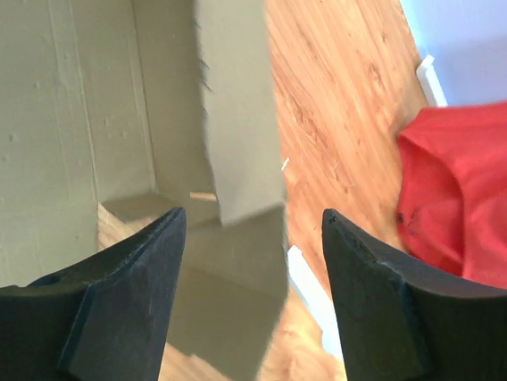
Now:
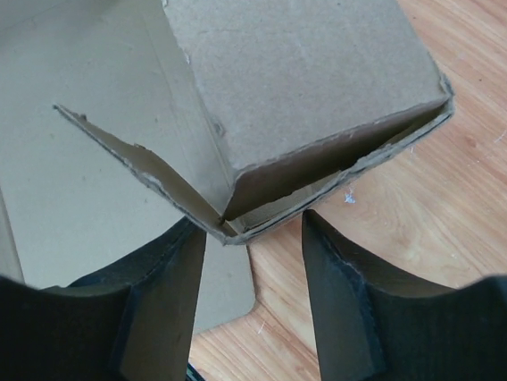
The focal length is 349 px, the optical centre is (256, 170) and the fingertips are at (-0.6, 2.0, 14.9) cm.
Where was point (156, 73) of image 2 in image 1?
[46, 40]
